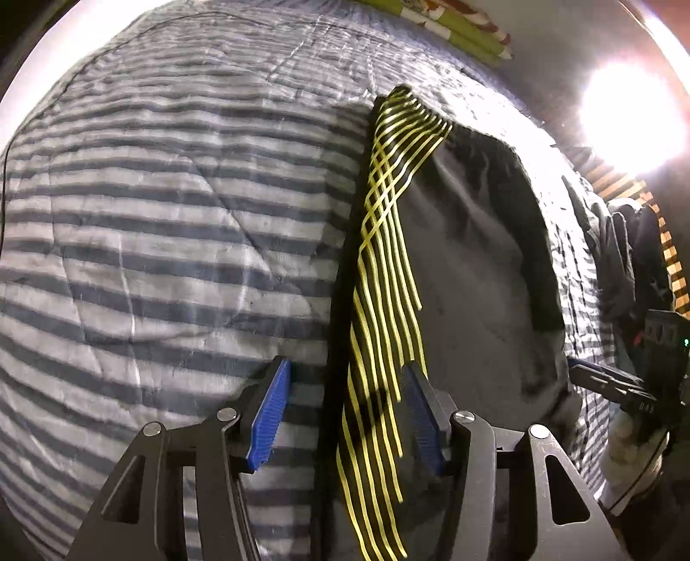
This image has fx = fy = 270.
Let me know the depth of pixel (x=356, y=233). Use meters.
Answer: Estimated at 0.158 m.
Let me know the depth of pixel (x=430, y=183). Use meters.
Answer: Estimated at 0.192 m.
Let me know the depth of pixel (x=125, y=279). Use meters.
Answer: Estimated at 0.106 m.
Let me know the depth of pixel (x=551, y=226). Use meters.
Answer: Estimated at 0.297 m.
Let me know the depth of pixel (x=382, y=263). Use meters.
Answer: Estimated at 0.151 m.
